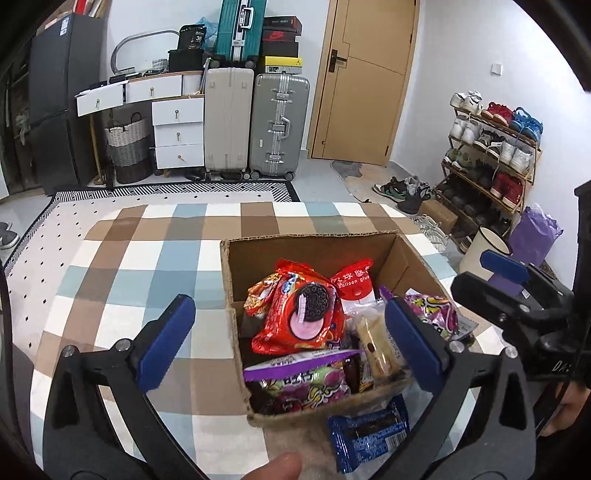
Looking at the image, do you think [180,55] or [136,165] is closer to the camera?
[180,55]

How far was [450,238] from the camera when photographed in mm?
1570

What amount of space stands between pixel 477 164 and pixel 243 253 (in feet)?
6.716

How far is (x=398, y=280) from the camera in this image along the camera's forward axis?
0.302m

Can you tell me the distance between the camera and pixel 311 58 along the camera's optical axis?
5.765ft

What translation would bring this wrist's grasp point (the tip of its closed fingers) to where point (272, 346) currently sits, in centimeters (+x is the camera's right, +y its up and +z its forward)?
(-1.6, -7.2, 6.2)

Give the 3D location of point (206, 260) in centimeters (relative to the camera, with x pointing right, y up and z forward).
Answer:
(-14.9, -5.1, 38.4)

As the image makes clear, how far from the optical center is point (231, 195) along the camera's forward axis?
5.487 feet

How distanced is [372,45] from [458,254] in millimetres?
2230

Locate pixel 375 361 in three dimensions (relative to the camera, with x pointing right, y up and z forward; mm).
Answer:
(84, -129, 187)

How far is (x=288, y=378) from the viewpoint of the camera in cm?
15.9

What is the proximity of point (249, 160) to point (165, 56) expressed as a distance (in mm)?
1380

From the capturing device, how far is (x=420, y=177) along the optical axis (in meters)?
2.231

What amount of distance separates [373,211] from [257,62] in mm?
1584

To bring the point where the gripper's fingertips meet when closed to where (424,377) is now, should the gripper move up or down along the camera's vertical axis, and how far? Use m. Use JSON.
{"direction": "down", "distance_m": 0.021}

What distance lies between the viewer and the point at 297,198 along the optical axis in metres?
1.781

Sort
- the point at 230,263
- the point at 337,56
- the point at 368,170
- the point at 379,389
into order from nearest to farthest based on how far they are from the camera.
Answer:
the point at 379,389, the point at 230,263, the point at 337,56, the point at 368,170

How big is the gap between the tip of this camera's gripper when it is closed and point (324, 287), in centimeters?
8.7

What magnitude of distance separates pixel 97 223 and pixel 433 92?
2.870 metres

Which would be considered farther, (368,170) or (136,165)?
(368,170)

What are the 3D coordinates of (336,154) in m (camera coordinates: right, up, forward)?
(0.532, 0.896, 2.489)

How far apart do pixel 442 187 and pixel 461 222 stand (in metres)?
0.397

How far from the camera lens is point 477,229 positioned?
4.330 ft

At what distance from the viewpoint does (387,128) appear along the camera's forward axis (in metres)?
2.362

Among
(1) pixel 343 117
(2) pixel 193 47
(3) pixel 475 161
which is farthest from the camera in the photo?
(1) pixel 343 117

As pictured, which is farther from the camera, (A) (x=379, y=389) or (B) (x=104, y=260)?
(B) (x=104, y=260)

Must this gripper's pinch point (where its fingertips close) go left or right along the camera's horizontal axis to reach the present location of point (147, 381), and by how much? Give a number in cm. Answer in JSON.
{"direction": "left", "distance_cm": 5.1}
